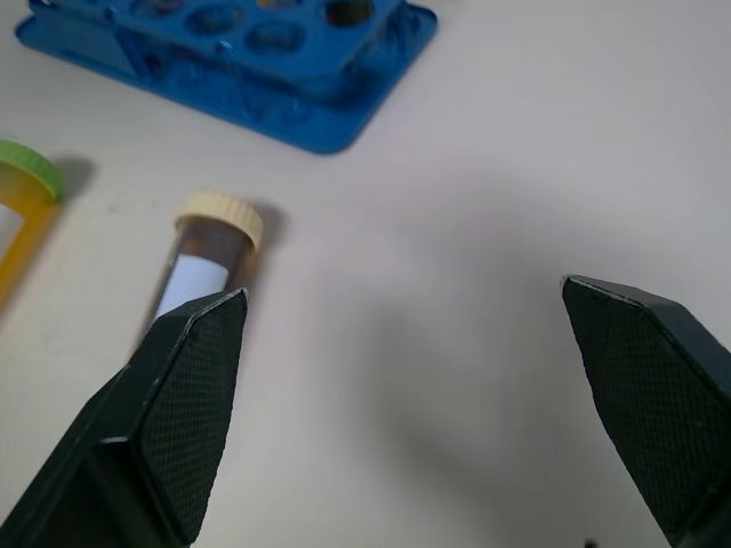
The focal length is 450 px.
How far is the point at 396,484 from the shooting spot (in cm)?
14.0

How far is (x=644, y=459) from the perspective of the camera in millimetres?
72

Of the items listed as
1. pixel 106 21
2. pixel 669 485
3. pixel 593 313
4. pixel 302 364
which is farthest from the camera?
pixel 106 21

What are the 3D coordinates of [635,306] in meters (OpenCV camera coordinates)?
(0.046, 0.006, 0.075)

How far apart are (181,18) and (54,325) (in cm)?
15.7

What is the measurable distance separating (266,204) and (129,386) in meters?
0.157

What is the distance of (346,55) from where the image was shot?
0.206 metres

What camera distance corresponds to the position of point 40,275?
0.195m

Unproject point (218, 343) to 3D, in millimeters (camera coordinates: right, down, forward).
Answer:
(-26, 13, 82)

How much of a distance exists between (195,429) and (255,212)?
0.125 metres

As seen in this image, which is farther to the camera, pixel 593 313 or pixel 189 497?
pixel 593 313

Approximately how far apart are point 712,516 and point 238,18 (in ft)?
0.841

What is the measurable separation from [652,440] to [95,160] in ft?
0.847

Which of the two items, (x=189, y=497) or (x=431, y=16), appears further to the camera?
(x=431, y=16)

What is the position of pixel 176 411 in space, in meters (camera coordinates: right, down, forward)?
(-0.026, 0.020, 0.064)

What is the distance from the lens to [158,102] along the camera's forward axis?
0.254 metres

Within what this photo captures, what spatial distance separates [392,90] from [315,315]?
13.7 cm

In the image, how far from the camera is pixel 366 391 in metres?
0.159

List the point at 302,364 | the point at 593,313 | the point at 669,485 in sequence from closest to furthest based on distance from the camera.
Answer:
the point at 669,485
the point at 593,313
the point at 302,364

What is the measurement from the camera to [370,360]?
166 millimetres

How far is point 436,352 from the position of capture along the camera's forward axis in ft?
0.535

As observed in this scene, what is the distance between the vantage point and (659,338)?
0.068 metres

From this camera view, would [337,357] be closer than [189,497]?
No
